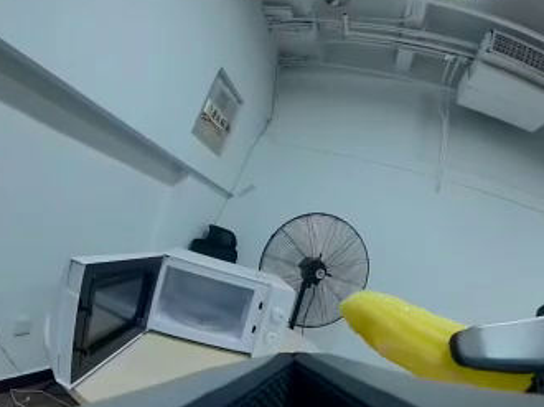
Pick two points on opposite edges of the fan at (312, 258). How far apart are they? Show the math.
True size ≈ 68.1 cm
Edge pixels: (293, 220), (338, 308)
Apparent size = √((338 − 293)² + (308 − 220)²) = 99 px
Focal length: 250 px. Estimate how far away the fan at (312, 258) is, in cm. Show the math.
Distance = focal length × true size / apparent size = 250 × 68.1 / 99 = 172.0 cm
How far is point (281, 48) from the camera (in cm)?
224.0
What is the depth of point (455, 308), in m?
1.88
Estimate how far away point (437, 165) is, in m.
2.06
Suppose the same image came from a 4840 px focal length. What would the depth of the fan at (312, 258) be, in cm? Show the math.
Distance = focal length × true size / apparent size = 4840 × 68.1 / 99 = 3329.3 cm
